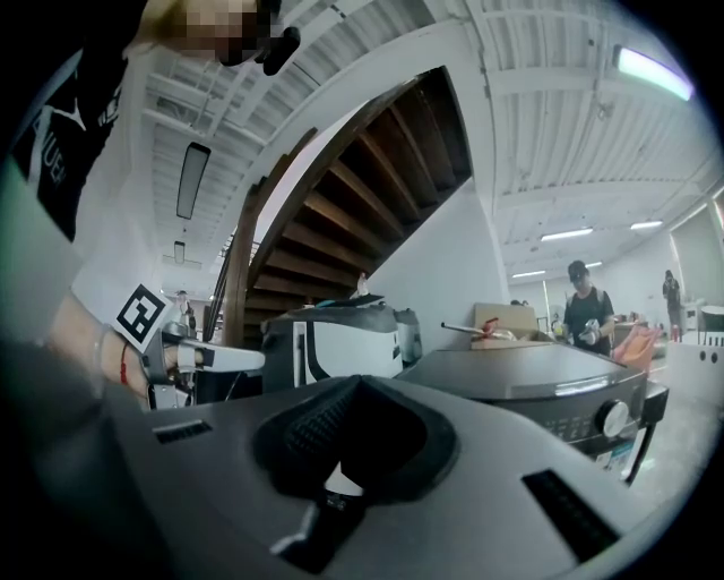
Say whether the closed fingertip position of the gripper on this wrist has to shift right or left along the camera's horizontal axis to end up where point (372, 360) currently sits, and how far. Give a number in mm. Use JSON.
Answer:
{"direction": "right", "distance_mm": 37}

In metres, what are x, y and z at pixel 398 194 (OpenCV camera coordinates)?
(0.304, -0.864, 1.383)

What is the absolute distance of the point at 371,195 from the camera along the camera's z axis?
129.9cm

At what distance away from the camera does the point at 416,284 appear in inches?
70.52

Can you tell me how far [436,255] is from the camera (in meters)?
1.723

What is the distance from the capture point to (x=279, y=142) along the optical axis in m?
1.000

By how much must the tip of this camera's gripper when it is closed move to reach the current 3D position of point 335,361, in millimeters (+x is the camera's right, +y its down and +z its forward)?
(-104, 216, 502)

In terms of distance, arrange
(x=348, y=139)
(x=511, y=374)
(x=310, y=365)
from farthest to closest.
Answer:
(x=348, y=139) → (x=310, y=365) → (x=511, y=374)

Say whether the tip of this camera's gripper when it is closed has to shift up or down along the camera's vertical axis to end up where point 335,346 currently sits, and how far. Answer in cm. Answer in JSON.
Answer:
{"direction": "down", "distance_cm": 15.7}

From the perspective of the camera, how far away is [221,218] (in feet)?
6.794

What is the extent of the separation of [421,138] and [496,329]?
1.516 m

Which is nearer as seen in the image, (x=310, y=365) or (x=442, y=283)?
(x=310, y=365)

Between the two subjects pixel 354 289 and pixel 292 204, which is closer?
pixel 292 204

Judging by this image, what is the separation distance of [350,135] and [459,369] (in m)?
1.279

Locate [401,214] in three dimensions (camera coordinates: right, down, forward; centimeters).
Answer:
(38.1, -80.1, 167.4)

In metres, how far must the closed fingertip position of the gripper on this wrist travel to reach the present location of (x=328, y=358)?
0.566

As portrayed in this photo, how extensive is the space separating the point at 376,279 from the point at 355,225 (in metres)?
0.751

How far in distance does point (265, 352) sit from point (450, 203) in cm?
218.2

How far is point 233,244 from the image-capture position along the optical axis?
4.252ft

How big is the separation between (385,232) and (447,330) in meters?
1.192

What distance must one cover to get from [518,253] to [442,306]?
3422 mm

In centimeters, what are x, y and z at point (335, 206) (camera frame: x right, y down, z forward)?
(-23.2, -66.7, 125.3)

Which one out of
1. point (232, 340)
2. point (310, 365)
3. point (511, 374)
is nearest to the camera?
point (511, 374)

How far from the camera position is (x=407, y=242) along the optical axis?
6.193 ft

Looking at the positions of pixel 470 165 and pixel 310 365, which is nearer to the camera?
pixel 310 365

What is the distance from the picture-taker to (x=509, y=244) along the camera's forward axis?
10.333 ft

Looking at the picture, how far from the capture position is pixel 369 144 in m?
0.914
